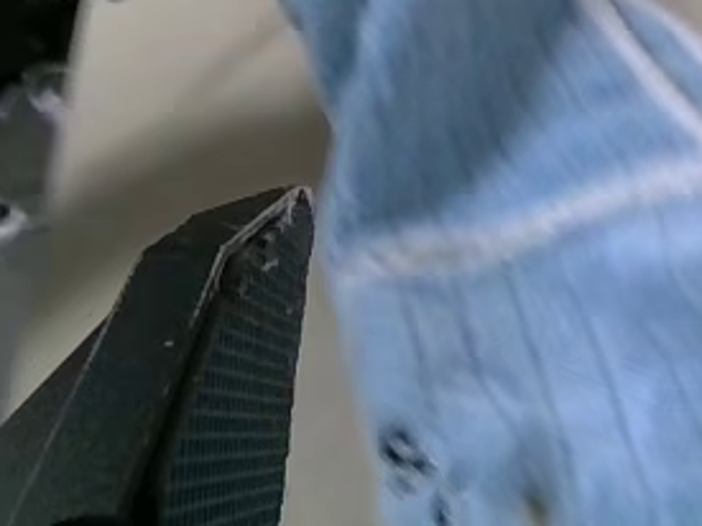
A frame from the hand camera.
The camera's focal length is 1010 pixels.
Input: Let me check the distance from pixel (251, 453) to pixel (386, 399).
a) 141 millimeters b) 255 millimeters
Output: a
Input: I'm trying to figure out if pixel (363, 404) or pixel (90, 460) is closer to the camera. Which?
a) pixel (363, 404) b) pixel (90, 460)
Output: b
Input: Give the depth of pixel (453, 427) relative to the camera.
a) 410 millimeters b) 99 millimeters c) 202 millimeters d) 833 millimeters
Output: c
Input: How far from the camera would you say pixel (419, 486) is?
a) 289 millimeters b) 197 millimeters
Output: b
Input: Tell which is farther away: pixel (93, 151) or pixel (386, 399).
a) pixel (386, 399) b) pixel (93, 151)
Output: b
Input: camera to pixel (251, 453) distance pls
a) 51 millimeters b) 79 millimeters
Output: b
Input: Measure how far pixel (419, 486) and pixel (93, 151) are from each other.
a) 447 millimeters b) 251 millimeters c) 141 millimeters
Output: b
